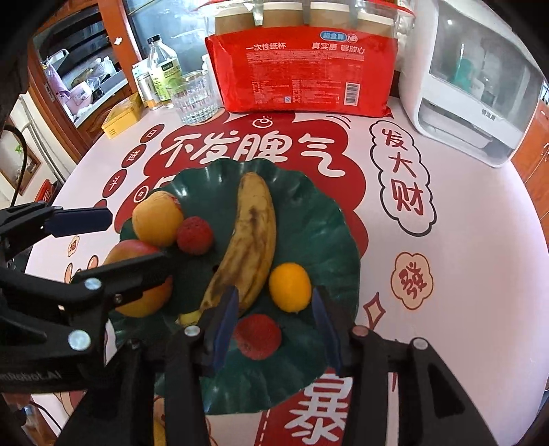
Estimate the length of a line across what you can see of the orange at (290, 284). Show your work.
Actual span ≈ 3.6 cm
Edges: (290, 262), (290, 312)
Apparent span = 312 - 262 = 50 px
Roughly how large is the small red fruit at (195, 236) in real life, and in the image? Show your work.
Actual span ≈ 3.4 cm
Edges: (195, 216), (195, 255)
Apparent span = 255 - 216 = 39 px
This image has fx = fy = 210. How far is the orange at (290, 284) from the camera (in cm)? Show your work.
Distance = focal length × actual span / apparent span = 210 × 3.6 / 50 = 15.1 cm
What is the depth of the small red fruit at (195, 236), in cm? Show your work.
Distance = focal length × actual span / apparent span = 210 × 3.4 / 39 = 18.3 cm
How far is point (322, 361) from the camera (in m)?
0.12
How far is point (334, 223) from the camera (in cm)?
16.9
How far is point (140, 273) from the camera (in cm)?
7.8
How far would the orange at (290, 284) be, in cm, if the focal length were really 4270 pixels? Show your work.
Distance = focal length × actual span / apparent span = 4270 × 3.6 / 50 = 307.4 cm
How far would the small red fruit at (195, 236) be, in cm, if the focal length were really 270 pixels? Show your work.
Distance = focal length × actual span / apparent span = 270 × 3.4 / 39 = 23.5 cm
